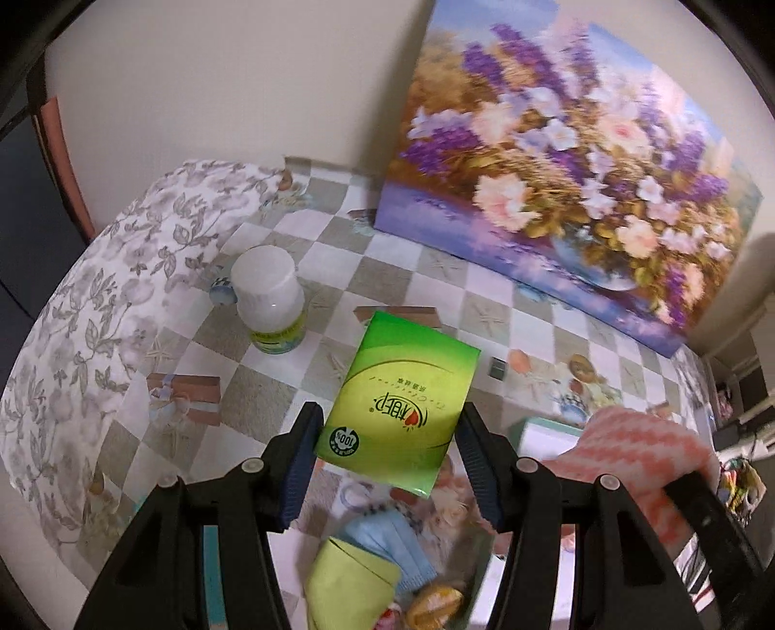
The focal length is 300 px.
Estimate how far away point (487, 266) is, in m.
0.388
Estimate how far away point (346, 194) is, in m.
0.417
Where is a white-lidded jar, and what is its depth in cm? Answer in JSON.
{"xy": [270, 294], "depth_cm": 20.1}
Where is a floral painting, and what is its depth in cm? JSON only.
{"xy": [552, 160], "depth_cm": 27.3}
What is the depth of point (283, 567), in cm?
18.3
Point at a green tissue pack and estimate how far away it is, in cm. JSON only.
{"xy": [388, 429], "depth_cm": 10.4}
